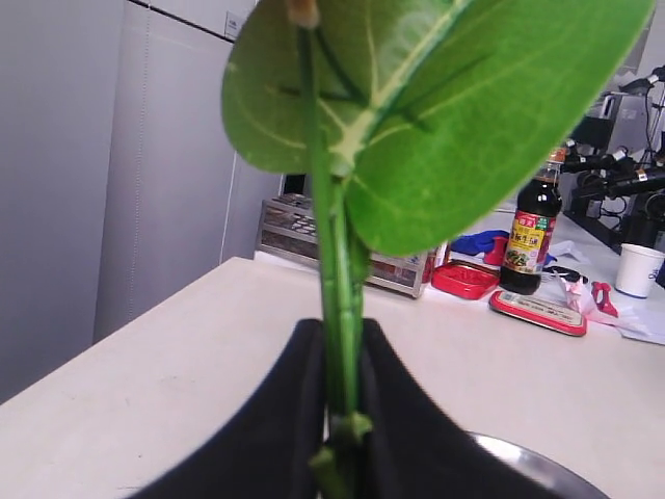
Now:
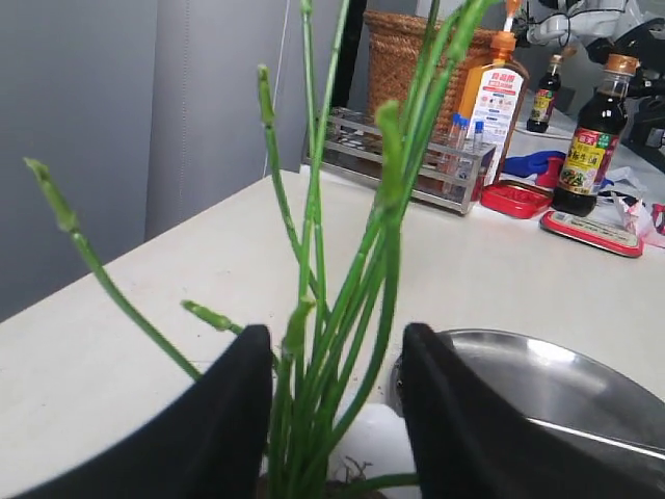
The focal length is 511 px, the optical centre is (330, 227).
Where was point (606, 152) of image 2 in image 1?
[545, 233]
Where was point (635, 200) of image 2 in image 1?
[577, 275]
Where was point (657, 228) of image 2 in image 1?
[598, 305]
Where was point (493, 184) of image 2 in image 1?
[442, 265]
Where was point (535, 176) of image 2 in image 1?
[483, 254]
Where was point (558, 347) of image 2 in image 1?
[507, 444]
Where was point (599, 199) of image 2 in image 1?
[543, 275]
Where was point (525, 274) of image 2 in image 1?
[475, 361]
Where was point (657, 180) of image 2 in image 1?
[598, 252]
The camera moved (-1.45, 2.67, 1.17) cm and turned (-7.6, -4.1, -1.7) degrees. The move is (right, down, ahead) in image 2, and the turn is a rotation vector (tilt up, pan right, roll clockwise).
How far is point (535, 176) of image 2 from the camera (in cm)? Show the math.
In image 1: (483, 254)
Lens distortion: small
Corrected for the turn = (483, 254) rotated by (7.6, 4.1, 1.7) degrees = (524, 191)
Parallax in y = 191 − 176 = 15 px
Pixels from centre = 191 − 227 = -36 px
Depth = (focal length × move down − pixels from centre × move ahead) ÷ parallax = (511 × 2.67 − (-36) × 1.17) ÷ 15 = (1364.37 − (-42.12)) ÷ 15 = 1406.49 ÷ 15 = 93.8 cm
